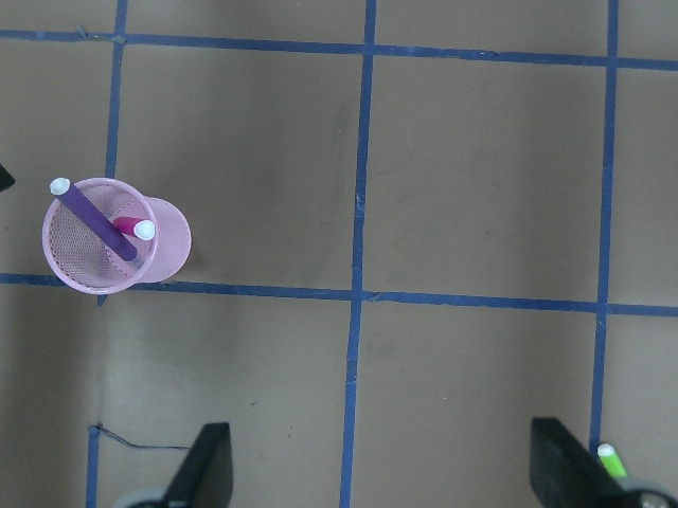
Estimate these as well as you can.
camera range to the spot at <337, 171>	0.481 meters
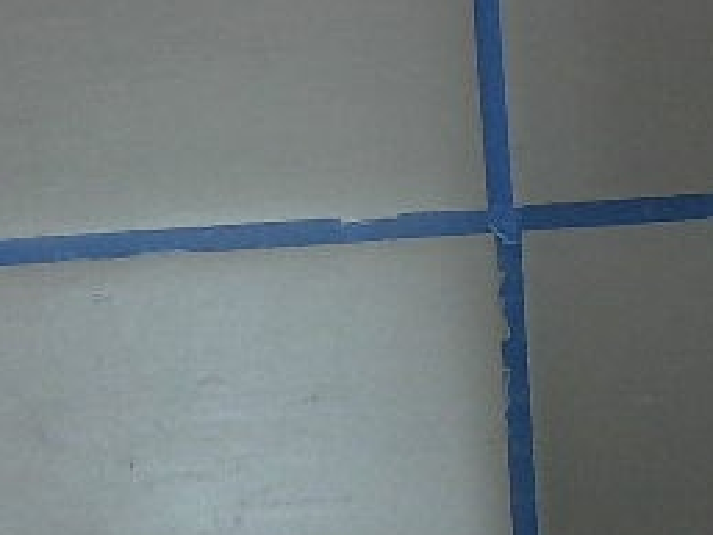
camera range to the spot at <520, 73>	0.494 meters
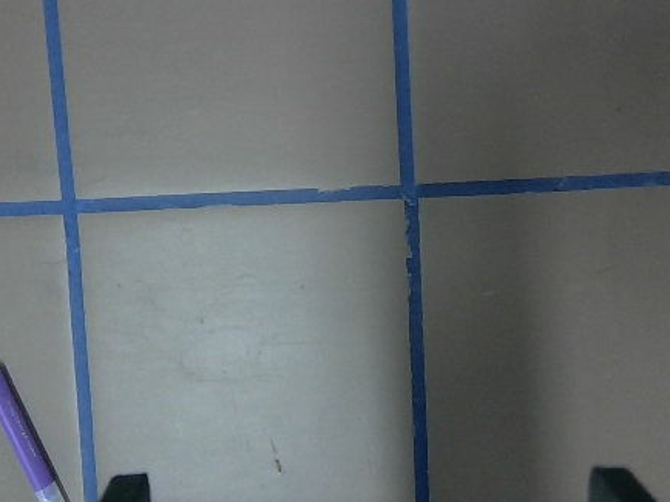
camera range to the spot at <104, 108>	0.496 meters
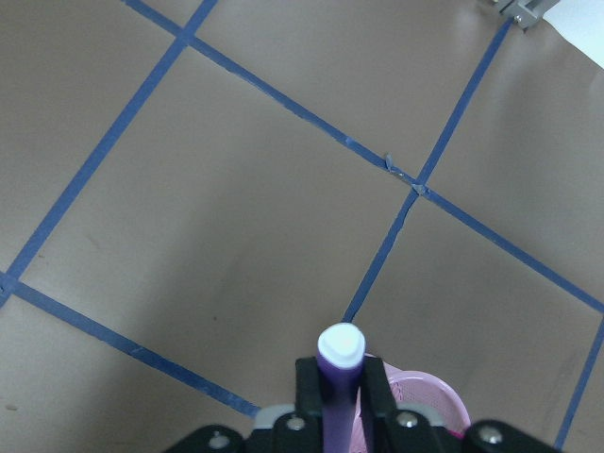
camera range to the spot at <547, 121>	0.455 meters
